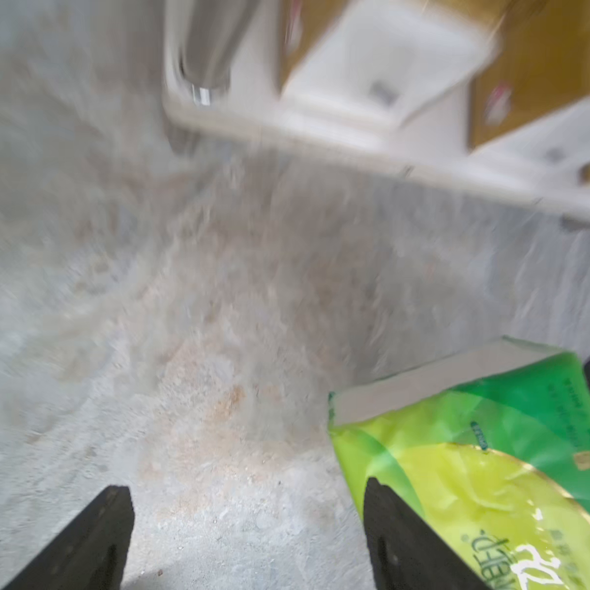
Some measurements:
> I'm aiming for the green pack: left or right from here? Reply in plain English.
From what I can see, right.
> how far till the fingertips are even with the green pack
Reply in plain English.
3.0 cm or so.
